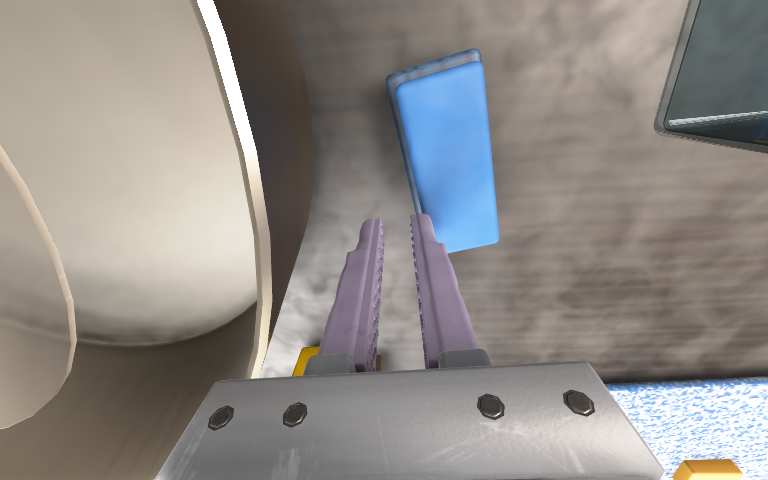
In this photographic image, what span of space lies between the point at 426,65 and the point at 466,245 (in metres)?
0.100

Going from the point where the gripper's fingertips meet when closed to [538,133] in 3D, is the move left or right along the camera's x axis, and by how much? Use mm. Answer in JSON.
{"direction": "right", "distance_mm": 91}

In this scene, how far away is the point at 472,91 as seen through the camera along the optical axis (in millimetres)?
133

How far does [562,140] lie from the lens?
182 millimetres

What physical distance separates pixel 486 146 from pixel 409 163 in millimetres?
43

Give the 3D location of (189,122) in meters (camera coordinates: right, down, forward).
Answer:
(-0.123, -0.074, 0.179)

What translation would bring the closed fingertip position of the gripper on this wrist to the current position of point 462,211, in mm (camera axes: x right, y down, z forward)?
(37, -10, -7)

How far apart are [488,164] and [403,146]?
0.048 metres

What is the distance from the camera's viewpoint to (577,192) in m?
0.197

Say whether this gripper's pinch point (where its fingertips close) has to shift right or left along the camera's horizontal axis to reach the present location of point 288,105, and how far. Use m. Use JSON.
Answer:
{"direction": "left", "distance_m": 0.046}

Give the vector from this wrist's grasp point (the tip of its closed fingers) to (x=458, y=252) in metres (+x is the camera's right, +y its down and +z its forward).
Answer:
(0.051, 0.016, 0.055)

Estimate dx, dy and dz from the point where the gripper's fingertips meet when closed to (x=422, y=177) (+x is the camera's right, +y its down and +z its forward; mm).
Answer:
(13, -27, -15)

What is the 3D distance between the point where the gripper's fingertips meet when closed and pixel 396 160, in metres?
0.053

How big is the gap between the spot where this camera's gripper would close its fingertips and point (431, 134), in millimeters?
55

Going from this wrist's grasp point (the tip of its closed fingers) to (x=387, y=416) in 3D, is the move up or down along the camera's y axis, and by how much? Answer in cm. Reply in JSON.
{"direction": "down", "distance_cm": 3.9}

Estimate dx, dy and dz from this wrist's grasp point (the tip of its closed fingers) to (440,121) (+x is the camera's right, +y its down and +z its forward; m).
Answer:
(0.020, -0.052, -0.028)

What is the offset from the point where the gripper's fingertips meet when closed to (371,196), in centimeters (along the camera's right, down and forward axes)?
(-1.7, -2.5, 3.6)

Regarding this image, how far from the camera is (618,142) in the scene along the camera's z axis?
182 mm

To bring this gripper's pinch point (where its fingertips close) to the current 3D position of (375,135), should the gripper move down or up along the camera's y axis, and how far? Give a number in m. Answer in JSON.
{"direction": "up", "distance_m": 0.061}

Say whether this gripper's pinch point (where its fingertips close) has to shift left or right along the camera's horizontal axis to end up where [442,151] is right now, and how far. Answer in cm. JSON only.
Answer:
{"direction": "right", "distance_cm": 2.2}
